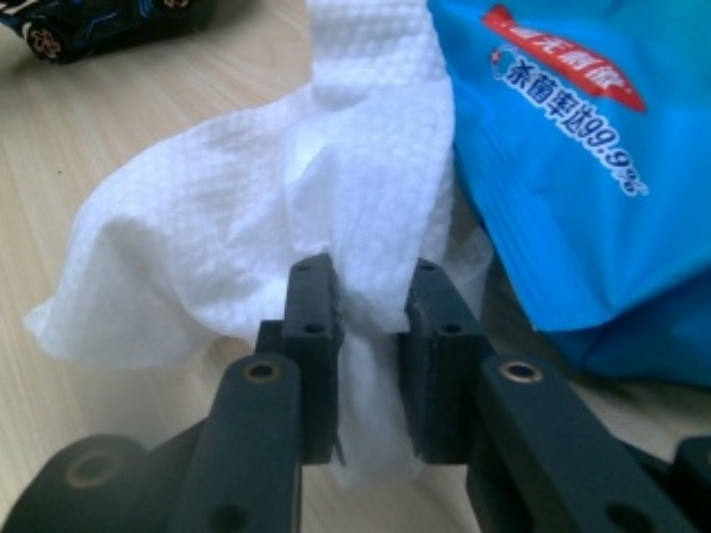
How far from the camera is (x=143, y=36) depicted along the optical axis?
0.903ft

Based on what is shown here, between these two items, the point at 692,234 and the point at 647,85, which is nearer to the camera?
the point at 692,234

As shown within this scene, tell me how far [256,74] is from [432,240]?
16.8 centimetres

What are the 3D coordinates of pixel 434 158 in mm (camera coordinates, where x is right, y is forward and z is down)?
(16, 99, -22)

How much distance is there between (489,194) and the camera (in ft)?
0.370

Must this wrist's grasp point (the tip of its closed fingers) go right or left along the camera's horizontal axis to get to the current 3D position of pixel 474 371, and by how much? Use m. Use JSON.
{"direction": "right", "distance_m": 0.017}

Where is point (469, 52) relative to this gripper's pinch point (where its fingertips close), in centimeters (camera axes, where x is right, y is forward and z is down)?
(2.8, 1.0, -6.0)

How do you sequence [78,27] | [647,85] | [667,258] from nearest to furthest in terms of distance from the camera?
[667,258] < [647,85] < [78,27]

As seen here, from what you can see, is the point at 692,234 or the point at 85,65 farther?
the point at 85,65

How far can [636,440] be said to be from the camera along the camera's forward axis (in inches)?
4.33

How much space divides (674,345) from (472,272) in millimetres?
40

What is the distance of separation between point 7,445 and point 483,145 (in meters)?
0.156

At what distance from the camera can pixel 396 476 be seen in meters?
0.110

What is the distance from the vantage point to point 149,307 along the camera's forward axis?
0.111 meters

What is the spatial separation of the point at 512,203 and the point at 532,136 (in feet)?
0.057

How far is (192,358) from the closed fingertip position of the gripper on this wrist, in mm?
58

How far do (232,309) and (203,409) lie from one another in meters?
0.035

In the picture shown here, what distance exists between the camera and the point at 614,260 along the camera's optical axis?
90 millimetres

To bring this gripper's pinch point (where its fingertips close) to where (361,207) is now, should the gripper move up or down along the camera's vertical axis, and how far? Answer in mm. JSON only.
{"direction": "up", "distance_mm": 18}

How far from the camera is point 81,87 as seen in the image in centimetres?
25.4

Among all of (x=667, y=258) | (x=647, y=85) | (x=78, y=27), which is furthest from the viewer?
(x=78, y=27)

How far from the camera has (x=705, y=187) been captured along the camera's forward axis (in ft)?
0.299

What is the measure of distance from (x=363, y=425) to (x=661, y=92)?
9.3 cm

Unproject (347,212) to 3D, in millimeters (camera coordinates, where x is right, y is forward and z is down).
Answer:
(-2, 96, -11)

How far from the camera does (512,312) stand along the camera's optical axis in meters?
0.126

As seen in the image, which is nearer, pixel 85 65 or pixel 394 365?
pixel 394 365

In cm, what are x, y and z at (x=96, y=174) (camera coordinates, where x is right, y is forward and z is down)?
(-11.4, 20.4, -4.1)
